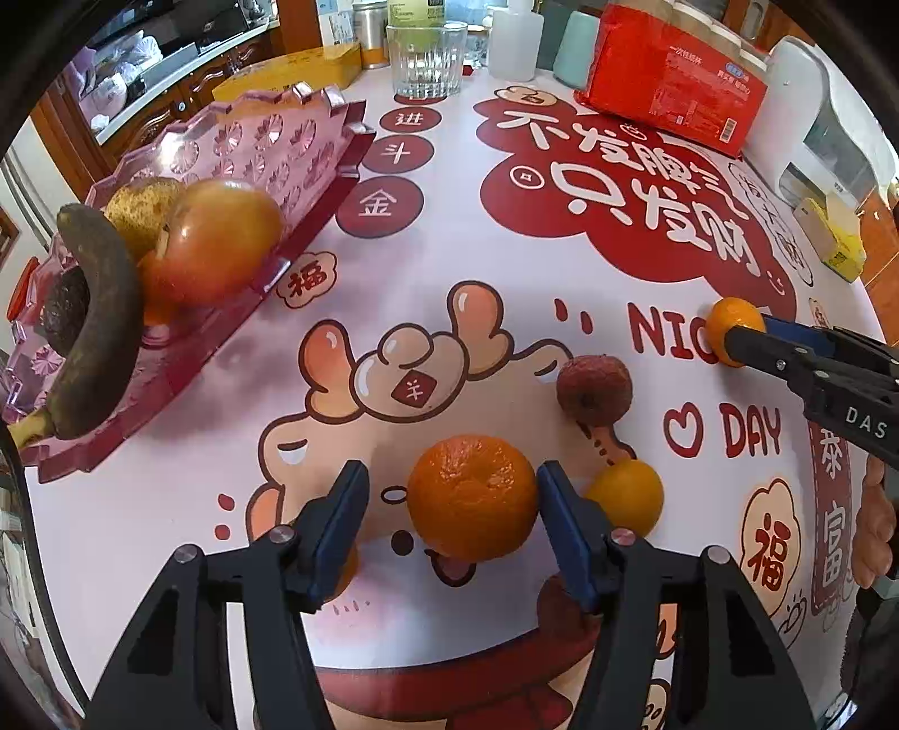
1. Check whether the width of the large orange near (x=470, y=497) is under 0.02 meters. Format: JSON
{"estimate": false}
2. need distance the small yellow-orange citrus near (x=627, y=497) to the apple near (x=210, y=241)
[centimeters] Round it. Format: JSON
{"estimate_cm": 19}
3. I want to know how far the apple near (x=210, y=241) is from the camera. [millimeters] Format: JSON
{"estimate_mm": 109}
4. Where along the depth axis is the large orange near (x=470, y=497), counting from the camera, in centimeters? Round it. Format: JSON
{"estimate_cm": 10}
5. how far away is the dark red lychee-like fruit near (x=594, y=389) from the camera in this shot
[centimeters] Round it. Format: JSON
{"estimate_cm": 13}
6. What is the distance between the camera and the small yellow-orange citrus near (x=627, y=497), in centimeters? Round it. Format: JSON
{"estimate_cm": 11}
